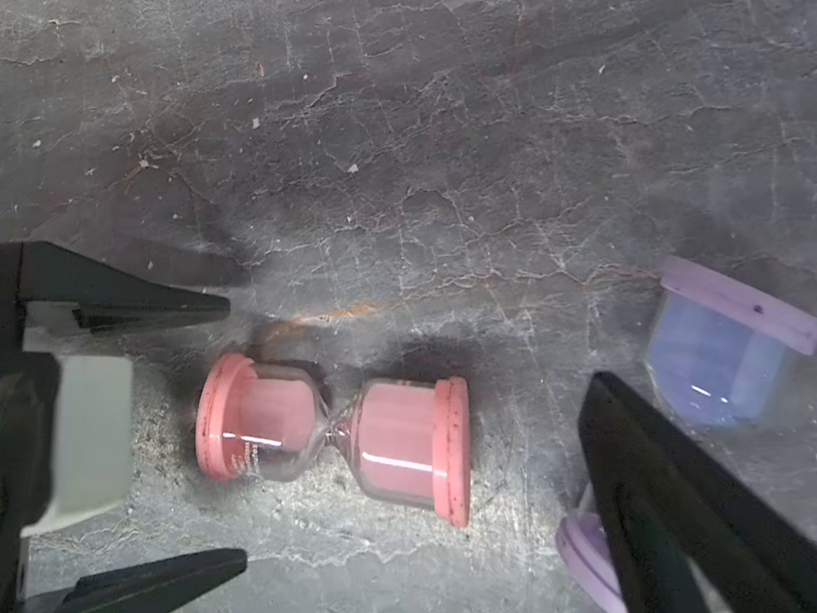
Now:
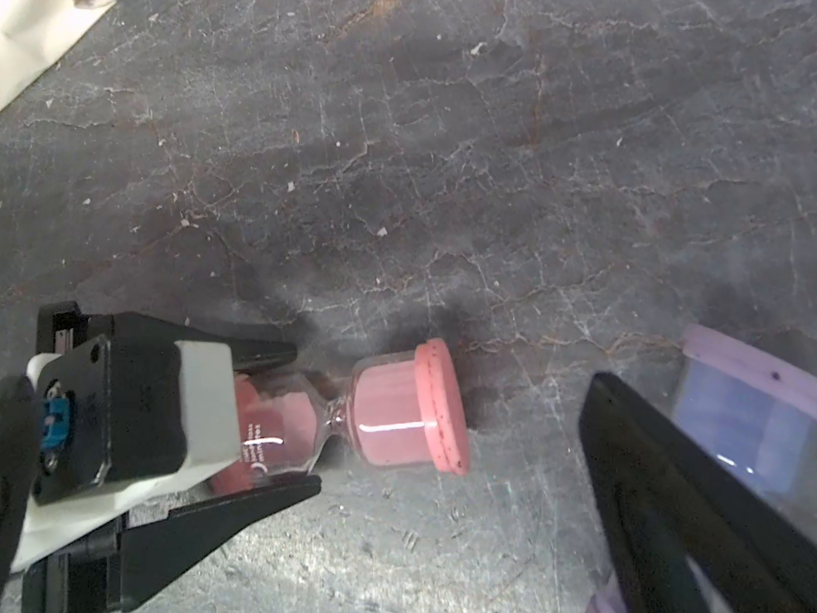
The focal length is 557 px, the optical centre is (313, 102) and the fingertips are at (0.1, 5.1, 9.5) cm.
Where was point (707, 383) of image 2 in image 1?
[684, 316]
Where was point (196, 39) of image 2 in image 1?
out of view
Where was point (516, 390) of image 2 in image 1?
[490, 324]
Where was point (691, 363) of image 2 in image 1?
[669, 295]
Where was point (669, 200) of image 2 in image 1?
[651, 129]
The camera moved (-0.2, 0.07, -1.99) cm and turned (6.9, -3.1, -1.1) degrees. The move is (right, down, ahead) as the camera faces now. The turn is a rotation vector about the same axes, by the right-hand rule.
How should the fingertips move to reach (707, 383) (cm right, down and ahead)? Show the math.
In image 1: (684, 316)
Lens distortion: small
Corrected for the turn = (684, 316) rotated by (-6.9, 3.1, 1.1) degrees = (748, 416)
Parallax in x = 748 - 707 = 41 px
Pixels from centre = 748 - 313 = 435 px
Depth = (focal length * move right - pixels from centre * move ahead) / parallax = (557 * (-0.2) - 435 * (-1.99)) / 41 = (-111.4 - (-865.65)) / 41 = 754.25 / 41 = 18.4 cm
Right of the camera: about 13.1 cm
Down from the camera: about 8.7 cm
Offset = (right, down, depth) - fingertips = (13.1, 8.7, 18.4) - (0.1, 5.1, 9.5) = (13.0, 3.6, 8.9) cm
Between the fingers? no
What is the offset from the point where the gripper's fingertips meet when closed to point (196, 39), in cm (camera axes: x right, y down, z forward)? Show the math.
In image 1: out of view, so can't triangulate
Depth: about 34.0 cm
Right of the camera: about -7.1 cm
Down from the camera: about -3.6 cm
Offset = (right, down, depth) - fingertips = (-7.1, -3.6, 34.0) - (0.1, 5.1, 9.5) = (-7.2, -8.7, 24.5) cm
Between the fingers? no
